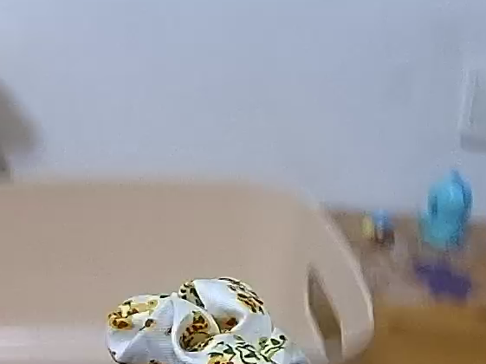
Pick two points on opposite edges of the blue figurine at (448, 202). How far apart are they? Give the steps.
Actual size: about 8.0 cm
Edges: (435, 248), (458, 172)
Apparent size = sqrt((458 - 435)^2 + (248 - 172)^2) = 79 px
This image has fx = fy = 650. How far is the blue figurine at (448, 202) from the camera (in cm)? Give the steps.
Depth = focal length * actual size / apparent size = 650 * 8.0 / 79 = 65.8 cm
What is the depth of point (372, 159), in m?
0.686
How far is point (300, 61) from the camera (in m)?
0.649
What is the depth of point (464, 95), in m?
0.649
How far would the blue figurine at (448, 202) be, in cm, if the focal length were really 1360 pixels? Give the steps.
Depth = focal length * actual size / apparent size = 1360 * 8.0 / 79 = 137.7 cm
